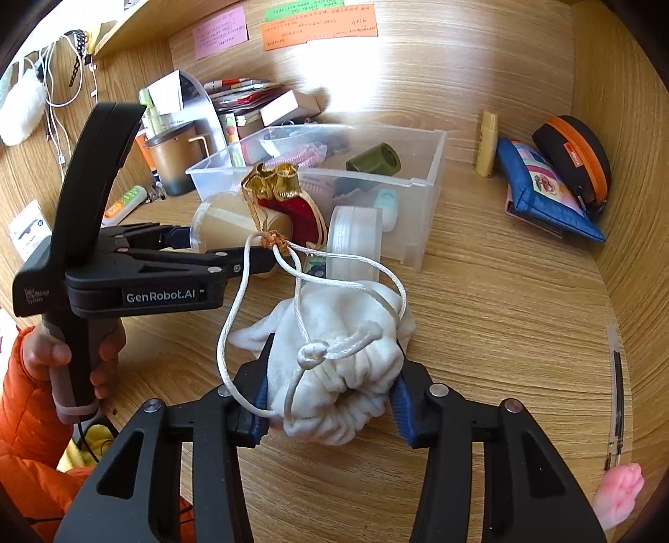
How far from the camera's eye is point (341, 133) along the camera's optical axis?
0.970 feet

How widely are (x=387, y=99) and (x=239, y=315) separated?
1.244 feet

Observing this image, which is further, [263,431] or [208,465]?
[263,431]

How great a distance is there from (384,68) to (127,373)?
0.493 meters

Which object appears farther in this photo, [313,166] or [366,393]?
[313,166]

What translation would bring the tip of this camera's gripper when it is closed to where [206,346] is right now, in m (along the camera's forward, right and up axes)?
(0.040, -0.093, -0.013)

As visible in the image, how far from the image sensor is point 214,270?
115 mm

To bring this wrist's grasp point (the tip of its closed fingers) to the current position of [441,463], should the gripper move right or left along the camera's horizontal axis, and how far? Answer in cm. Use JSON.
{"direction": "right", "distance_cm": 2.5}

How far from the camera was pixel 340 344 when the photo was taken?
0.085 m

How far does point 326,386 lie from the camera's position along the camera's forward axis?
8.1 cm

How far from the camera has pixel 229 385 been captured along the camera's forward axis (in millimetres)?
72

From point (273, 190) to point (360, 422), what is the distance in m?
0.132

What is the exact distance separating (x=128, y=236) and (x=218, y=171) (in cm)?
10.6

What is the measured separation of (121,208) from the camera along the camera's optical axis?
0.341 meters

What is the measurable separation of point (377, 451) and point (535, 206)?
0.250 meters

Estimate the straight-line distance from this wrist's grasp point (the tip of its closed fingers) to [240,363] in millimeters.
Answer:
77

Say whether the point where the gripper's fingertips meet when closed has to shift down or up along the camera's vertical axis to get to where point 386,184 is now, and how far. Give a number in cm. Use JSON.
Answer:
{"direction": "up", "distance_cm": 10.0}

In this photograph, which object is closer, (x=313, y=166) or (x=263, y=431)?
(x=263, y=431)

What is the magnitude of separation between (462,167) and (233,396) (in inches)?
16.49

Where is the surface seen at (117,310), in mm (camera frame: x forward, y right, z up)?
(89, -100, -15)

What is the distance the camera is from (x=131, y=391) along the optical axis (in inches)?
5.55

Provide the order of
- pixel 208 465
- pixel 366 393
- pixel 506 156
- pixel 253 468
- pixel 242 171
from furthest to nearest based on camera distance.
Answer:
pixel 506 156 > pixel 242 171 > pixel 253 468 > pixel 366 393 > pixel 208 465

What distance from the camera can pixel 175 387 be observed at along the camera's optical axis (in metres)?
0.146

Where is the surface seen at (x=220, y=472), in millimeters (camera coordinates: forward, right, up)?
(43, -26, -45)

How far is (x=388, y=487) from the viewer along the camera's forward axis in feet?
0.330

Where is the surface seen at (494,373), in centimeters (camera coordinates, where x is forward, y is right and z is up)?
(13.5, 10.5, -6.2)

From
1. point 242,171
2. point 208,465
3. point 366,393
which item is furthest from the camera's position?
point 242,171
